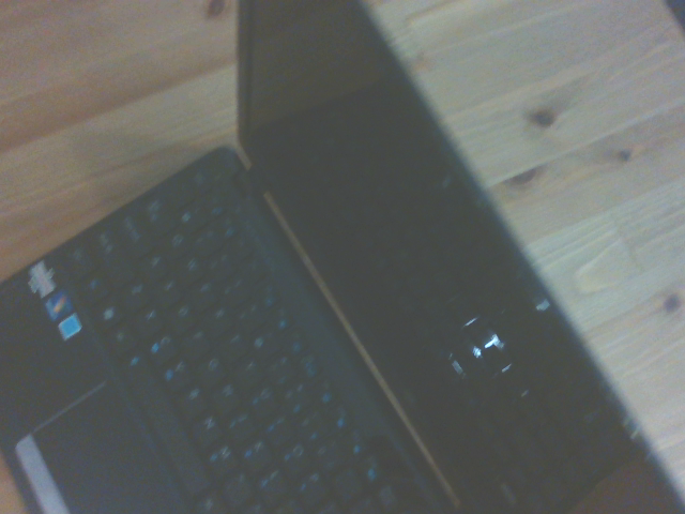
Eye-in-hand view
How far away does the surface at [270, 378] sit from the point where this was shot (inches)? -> 15.0 inches
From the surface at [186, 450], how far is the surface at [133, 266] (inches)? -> 4.5 inches
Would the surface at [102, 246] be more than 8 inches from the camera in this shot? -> yes
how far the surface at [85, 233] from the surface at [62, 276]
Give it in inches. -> 1.2 inches
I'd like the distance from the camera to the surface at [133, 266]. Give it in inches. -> 15.7 inches
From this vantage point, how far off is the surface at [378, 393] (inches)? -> 14.9 inches
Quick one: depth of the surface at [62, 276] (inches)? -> 15.6 inches
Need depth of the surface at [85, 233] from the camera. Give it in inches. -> 15.9 inches
